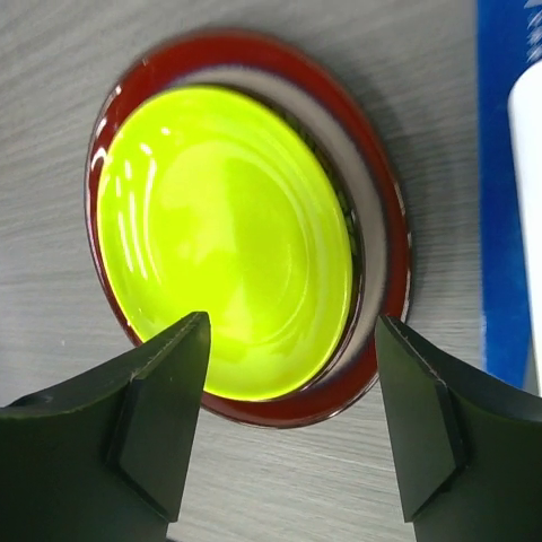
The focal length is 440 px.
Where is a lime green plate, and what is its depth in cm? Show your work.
Position in the image: (220, 220)
Edge pixels: (162, 95), (286, 392)
Size in the image = √((286 − 162)² + (392 − 95)²) = 322 px
Real size ≈ 14.7 cm
Depth = focal length × real size / size in the image = 440 × 14.7 / 322 = 20.1 cm
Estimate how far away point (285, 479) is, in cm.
27.9
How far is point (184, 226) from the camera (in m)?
0.225
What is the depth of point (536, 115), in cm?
14.7
